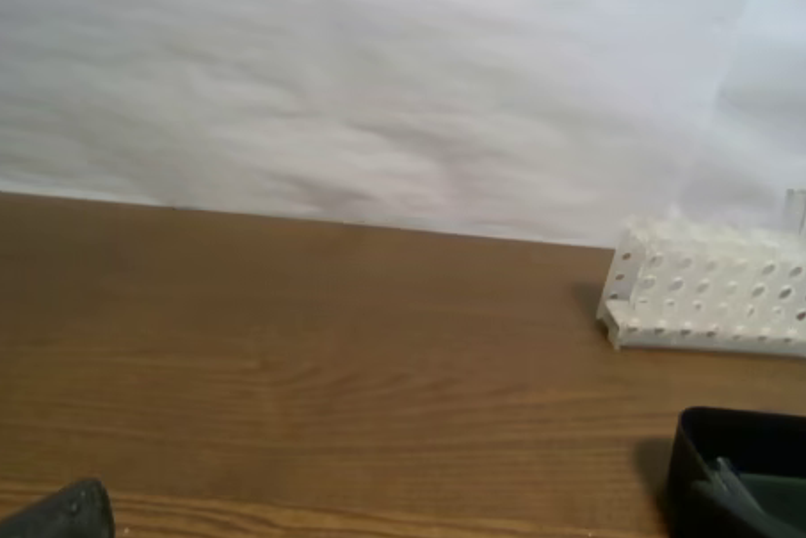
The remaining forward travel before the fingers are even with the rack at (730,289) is 13.8 in.
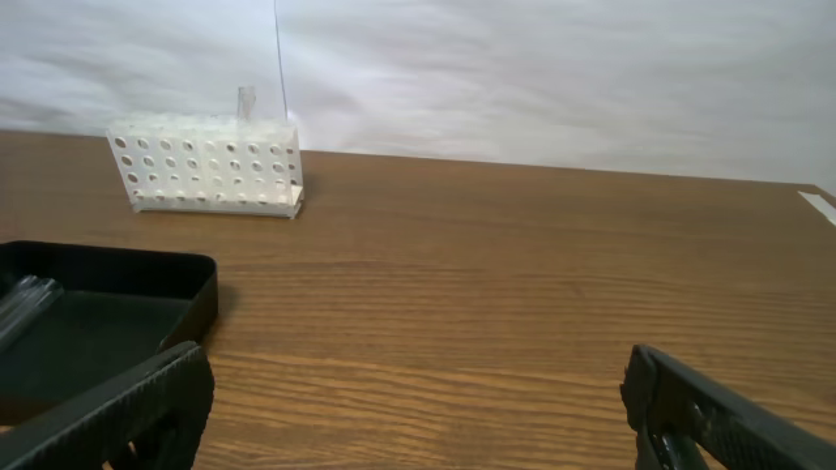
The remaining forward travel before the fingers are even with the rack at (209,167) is 13.8 in.
